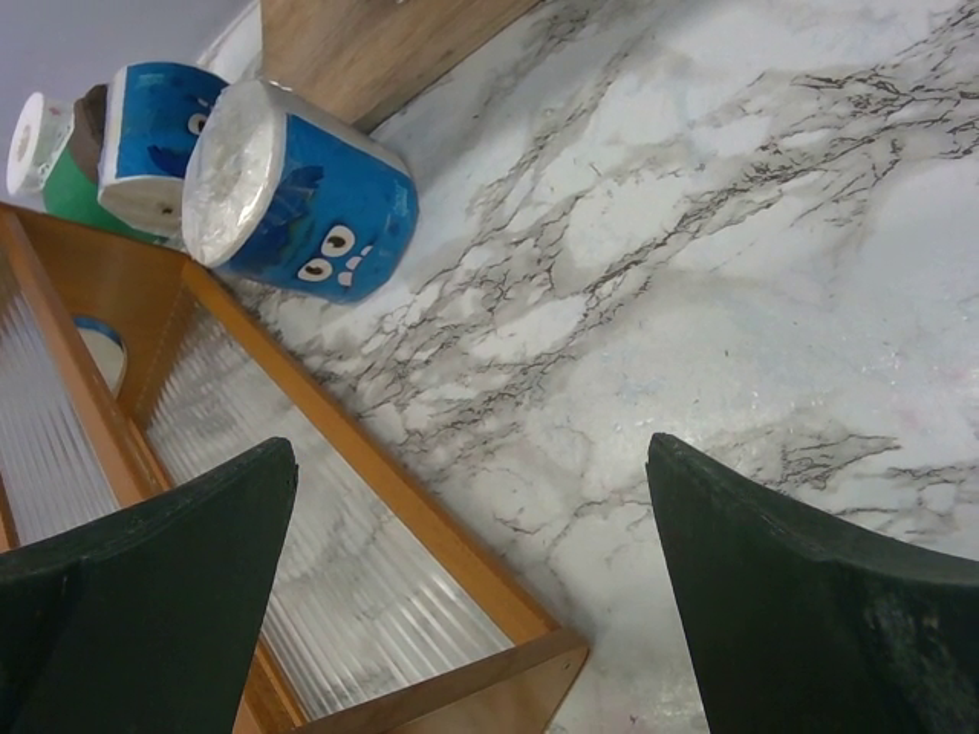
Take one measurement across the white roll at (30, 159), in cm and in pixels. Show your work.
Real span: about 10.3 cm
Endpoints: (16, 195), (54, 102)
Span in pixels = sqrt((54 - 16)^2 + (195 - 102)^2) = 100 px
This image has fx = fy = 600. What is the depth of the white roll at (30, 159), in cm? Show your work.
Depth = focal length * real span / span in pixels = 600 * 10.3 / 100 = 61.8 cm
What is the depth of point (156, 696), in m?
0.088
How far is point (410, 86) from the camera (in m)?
0.398
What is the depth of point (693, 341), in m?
0.264
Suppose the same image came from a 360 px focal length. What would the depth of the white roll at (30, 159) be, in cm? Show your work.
Depth = focal length * real span / span in pixels = 360 * 10.3 / 100 = 37.1 cm
